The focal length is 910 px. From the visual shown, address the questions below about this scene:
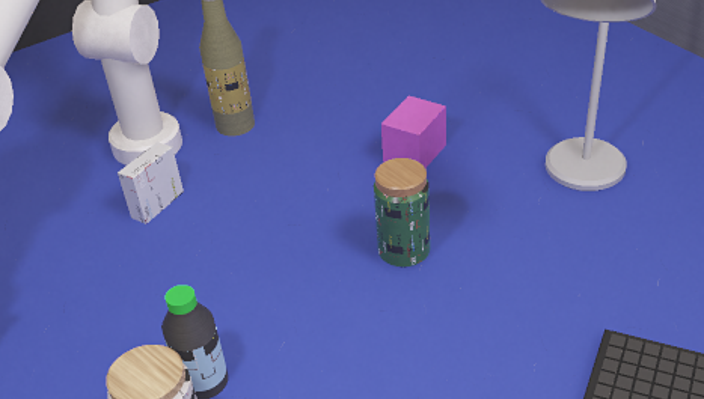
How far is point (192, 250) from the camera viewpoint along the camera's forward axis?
1196 millimetres

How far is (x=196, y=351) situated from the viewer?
95.3cm

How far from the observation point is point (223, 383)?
1008 millimetres

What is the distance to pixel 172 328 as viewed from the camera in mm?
942

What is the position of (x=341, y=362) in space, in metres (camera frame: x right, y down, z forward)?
(-0.012, 0.185, 1.029)

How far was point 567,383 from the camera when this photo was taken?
0.981m

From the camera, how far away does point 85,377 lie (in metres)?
1.041

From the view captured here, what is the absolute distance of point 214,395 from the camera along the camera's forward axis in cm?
100.4

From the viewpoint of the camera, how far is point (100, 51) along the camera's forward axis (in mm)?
1242

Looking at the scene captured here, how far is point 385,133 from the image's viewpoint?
4.189 feet
